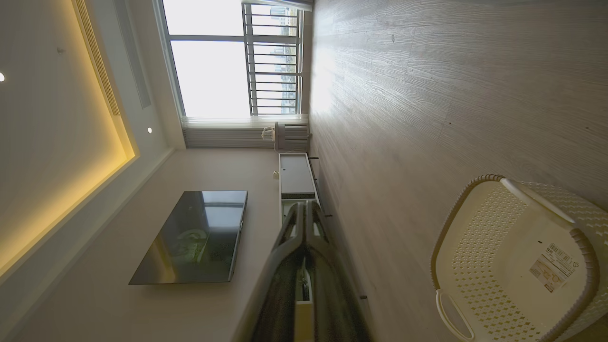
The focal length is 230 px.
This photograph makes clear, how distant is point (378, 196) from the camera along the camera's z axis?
120.5 cm

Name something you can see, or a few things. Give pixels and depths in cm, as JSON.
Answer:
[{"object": "basket", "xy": [499, 247], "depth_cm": 46.2}, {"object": "dark television", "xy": [194, 237], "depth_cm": 222.9}]

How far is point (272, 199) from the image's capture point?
106.92 inches

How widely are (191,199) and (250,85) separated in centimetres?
213.2

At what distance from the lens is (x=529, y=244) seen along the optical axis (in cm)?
43.3

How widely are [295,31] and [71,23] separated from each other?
2.671m

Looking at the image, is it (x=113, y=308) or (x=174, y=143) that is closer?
(x=113, y=308)

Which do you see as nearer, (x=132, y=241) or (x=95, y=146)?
(x=132, y=241)

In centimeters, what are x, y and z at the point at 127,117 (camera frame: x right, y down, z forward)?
(-236.8, -70.8, 311.3)

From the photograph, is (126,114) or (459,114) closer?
(459,114)

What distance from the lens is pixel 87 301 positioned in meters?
1.827

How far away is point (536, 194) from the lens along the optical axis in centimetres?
32.9

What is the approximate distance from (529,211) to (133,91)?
13.673 feet

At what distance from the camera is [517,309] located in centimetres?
44.8

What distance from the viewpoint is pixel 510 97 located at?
0.487 m

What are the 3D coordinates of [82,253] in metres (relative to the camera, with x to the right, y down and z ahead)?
(-2.174, 0.827, 2.232)

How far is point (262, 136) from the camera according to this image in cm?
350.6

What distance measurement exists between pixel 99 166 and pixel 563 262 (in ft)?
12.174
